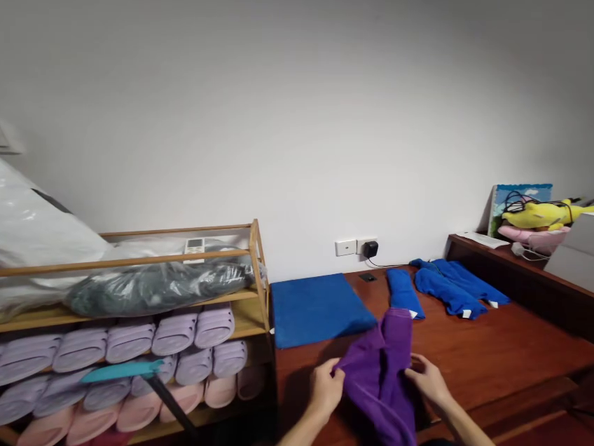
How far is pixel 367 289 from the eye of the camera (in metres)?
0.80

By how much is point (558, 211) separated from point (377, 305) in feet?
2.59

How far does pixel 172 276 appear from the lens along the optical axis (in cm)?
56.4

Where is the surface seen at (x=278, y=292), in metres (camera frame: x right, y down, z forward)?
(-0.060, 0.327, 0.812)

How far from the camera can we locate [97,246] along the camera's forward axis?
1.944ft

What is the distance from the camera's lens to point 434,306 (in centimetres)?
69.0

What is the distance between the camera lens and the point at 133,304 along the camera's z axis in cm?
54.4

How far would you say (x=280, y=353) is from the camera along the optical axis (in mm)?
579

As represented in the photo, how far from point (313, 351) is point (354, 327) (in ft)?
0.44

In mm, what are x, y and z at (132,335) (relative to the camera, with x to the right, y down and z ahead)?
(-440, 408, 693)

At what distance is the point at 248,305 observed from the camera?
787 millimetres

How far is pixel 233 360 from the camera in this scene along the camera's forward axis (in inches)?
29.31

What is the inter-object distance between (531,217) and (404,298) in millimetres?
625

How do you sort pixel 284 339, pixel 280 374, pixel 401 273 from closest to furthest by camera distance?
pixel 280 374
pixel 284 339
pixel 401 273

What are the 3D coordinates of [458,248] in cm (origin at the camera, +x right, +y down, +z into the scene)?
(77.9, 16.1, 95.8)

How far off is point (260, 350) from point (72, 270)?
1.998ft

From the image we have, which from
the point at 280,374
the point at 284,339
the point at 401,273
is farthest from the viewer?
the point at 401,273

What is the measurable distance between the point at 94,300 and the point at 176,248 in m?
0.20

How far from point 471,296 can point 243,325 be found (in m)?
0.75

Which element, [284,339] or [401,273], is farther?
[401,273]

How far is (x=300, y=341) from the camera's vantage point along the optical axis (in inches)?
23.33

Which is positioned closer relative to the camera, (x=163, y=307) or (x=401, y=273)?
(x=163, y=307)
